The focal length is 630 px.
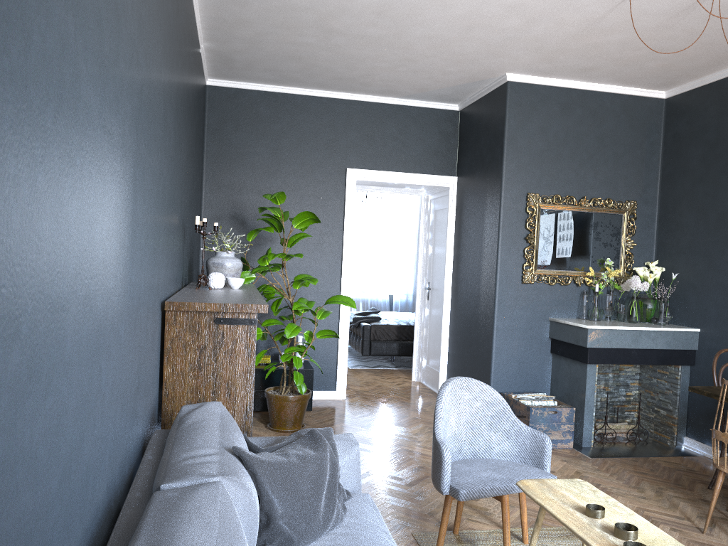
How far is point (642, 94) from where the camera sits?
5519mm

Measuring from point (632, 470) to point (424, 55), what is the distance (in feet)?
11.3

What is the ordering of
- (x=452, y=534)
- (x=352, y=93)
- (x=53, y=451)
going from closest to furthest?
(x=53, y=451) < (x=452, y=534) < (x=352, y=93)

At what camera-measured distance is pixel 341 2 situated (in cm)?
396

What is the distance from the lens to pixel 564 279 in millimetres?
5434

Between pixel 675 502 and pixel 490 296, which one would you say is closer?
pixel 675 502

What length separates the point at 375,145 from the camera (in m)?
6.23

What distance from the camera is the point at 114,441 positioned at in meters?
1.75

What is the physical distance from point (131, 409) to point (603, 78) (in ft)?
15.5

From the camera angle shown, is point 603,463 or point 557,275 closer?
point 603,463

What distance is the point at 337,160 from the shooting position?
616 cm

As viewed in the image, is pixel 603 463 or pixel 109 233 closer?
pixel 109 233

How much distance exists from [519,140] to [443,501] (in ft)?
10.1

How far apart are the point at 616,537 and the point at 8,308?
1.91 metres

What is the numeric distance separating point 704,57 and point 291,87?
3.48m

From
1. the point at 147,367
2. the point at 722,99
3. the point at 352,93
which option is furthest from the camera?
the point at 352,93

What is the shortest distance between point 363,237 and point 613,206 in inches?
227

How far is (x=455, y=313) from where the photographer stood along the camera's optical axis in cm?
628

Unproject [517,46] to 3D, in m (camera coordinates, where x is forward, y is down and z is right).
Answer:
(4.59, -1.72, 1.12)

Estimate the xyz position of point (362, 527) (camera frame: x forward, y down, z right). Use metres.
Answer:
(2.33, 0.91, -0.01)

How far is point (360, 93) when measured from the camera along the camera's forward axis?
20.0 feet

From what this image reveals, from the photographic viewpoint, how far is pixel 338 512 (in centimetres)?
226

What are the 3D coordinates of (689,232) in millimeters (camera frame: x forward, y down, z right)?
(5228, -423, 2697)
